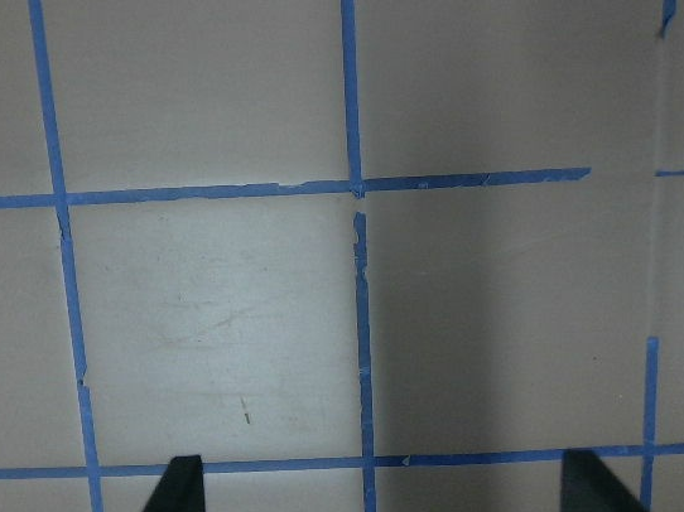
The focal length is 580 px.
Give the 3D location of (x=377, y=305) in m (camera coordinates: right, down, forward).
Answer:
(0.030, 0.041, 0.485)

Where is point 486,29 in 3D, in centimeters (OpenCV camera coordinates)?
(11.1, -17.4, 44.8)

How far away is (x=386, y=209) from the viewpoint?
472 mm

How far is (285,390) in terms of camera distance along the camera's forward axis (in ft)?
1.634

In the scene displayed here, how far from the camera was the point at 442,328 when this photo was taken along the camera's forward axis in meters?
0.489

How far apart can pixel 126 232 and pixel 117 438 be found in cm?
18.1

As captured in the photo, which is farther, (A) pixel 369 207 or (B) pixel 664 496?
(B) pixel 664 496

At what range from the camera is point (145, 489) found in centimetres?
51.5

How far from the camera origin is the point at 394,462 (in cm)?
50.9

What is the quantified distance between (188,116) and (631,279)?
38.2 cm

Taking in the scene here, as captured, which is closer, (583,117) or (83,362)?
(583,117)

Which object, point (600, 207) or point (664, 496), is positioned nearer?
point (600, 207)

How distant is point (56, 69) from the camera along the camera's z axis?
1.486ft

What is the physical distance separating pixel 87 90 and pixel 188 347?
223 millimetres

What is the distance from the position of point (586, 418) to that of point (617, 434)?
3.2 cm

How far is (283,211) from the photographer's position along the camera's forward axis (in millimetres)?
472

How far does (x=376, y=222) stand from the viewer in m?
0.473

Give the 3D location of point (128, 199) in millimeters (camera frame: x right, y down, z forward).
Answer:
(-173, -46, 471)

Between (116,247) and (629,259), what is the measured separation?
419 millimetres

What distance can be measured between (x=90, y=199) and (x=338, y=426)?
281 mm

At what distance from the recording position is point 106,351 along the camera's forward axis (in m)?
0.493
